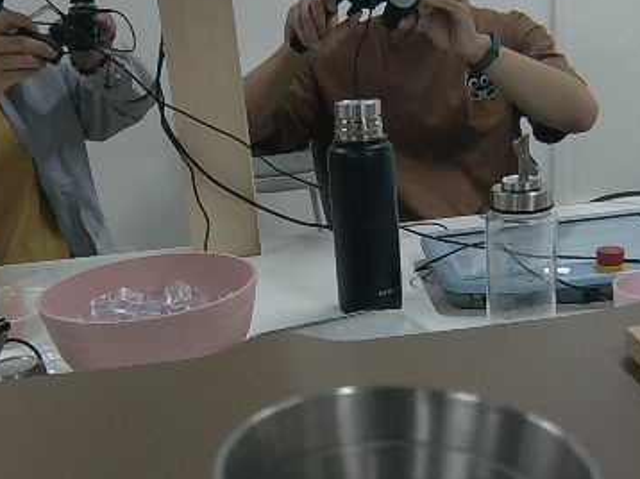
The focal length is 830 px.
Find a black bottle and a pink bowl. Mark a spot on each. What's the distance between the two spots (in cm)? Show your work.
Black bottle: at (360, 159), depth ≈ 84.1 cm
Pink bowl: at (204, 329), depth ≈ 68.1 cm
Gap across the image ≈ 21.3 cm
Depth gap = 84.1 − 68.1 = 16.0 cm
Distance = √(gap across the image² + depth gap²) = √(21.3² + 16.0²) = 26.6 cm
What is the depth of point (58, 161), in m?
1.414
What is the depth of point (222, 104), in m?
1.092
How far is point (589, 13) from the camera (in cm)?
241.0
